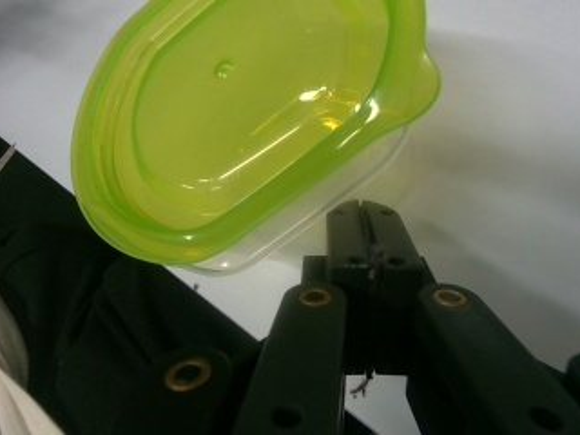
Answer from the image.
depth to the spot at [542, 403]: 4.5 centimetres
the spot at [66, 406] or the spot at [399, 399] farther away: the spot at [66, 406]
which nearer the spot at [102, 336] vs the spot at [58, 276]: the spot at [102, 336]
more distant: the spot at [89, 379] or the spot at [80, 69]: the spot at [80, 69]
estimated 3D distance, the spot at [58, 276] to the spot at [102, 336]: 8.0 centimetres
